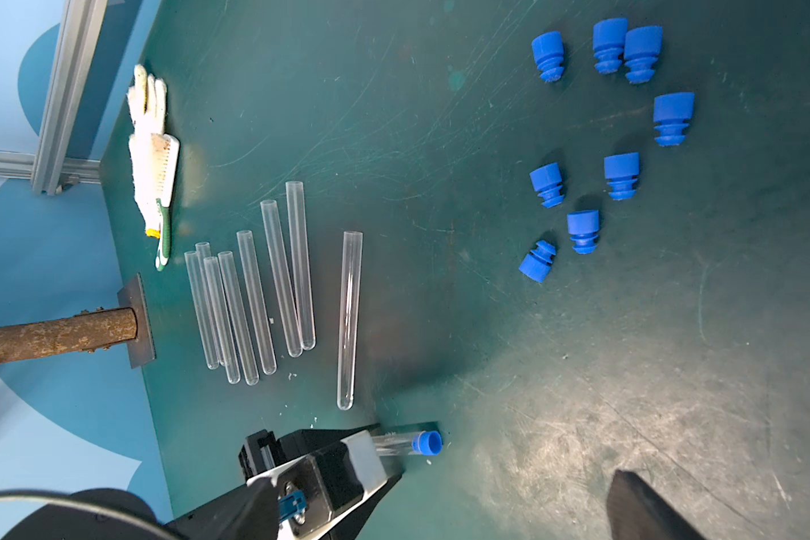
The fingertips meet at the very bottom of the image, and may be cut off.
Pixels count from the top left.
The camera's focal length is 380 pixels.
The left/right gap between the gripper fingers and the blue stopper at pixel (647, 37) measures 95 mm to the right.
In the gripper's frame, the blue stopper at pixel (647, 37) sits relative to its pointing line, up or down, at 103 mm up.
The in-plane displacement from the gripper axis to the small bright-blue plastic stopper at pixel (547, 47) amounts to 57 mm to the right and 101 mm up.
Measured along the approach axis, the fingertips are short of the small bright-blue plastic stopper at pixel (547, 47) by 172 mm.
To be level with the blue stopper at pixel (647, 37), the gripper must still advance 143 mm.
